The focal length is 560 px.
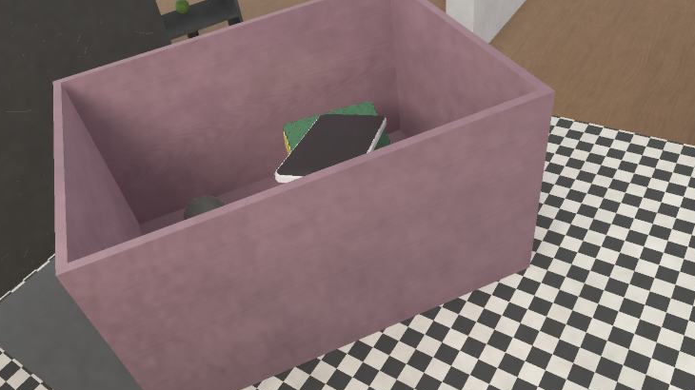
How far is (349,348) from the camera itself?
1.836 feet

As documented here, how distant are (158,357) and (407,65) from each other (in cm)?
44.6

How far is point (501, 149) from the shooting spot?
47.5 centimetres

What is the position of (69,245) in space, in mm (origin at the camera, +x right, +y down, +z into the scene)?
(-204, 37, 403)

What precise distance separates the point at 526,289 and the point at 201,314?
1.088 ft

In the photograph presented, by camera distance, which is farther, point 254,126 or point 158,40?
point 158,40

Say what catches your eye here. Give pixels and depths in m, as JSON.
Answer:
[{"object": "phone", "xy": [331, 144], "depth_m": 0.560}]

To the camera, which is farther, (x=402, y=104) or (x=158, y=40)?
(x=158, y=40)

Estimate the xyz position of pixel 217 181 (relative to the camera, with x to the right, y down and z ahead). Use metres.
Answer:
(-0.173, -0.018, 0.740)

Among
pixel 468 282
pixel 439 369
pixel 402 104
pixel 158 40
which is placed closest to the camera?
pixel 439 369

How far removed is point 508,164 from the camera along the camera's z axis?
490mm

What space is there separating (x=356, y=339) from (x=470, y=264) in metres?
0.136

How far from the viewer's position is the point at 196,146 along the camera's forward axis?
69.6 cm

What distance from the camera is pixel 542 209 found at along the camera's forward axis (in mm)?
665

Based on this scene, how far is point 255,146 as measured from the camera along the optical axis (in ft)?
2.395

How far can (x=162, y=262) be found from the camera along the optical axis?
40.6cm

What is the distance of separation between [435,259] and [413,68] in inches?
10.42

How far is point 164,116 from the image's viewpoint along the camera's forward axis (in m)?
0.655
